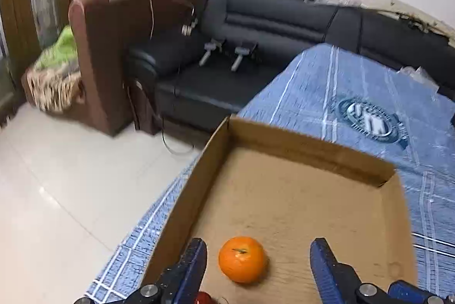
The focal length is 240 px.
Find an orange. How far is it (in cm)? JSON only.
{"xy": [241, 260], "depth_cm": 16.2}
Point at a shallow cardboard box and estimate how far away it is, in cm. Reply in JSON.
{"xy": [197, 187], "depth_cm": 20.8}
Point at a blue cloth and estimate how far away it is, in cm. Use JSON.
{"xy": [454, 199], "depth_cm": 27.5}
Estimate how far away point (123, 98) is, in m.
1.231
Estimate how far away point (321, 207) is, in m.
0.236
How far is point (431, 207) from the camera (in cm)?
26.2
